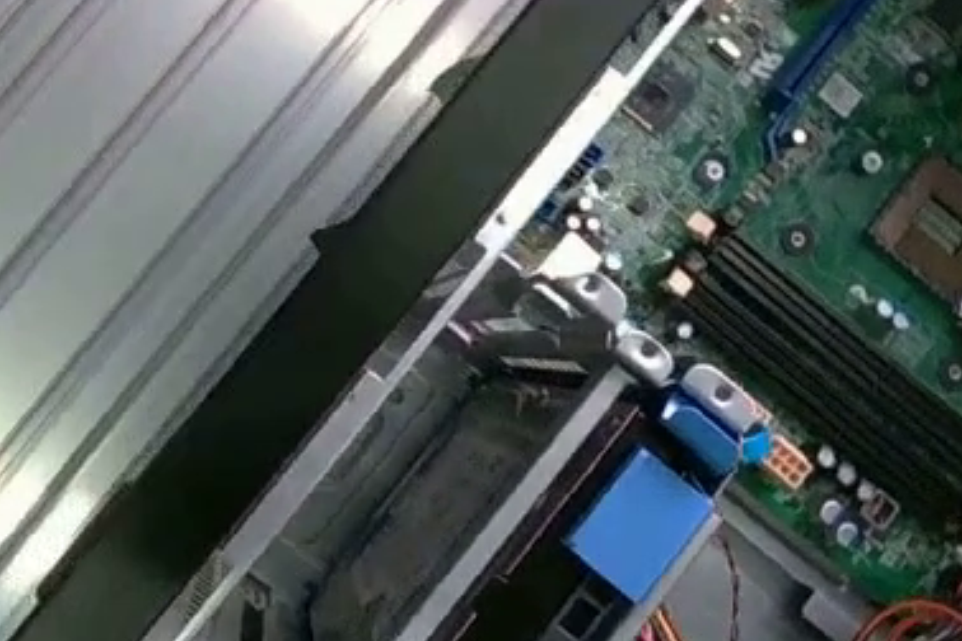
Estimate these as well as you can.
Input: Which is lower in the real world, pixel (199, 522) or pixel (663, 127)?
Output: Pixel (663, 127).
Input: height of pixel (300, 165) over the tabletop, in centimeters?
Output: Approx. 0.0 centimetres.
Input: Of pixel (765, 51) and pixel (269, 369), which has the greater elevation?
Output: Pixel (269, 369).
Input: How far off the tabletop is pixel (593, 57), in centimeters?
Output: Approx. 17.5 centimetres.
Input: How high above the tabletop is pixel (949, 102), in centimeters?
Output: Approx. 1.7 centimetres.
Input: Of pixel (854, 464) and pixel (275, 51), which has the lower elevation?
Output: Pixel (275, 51).
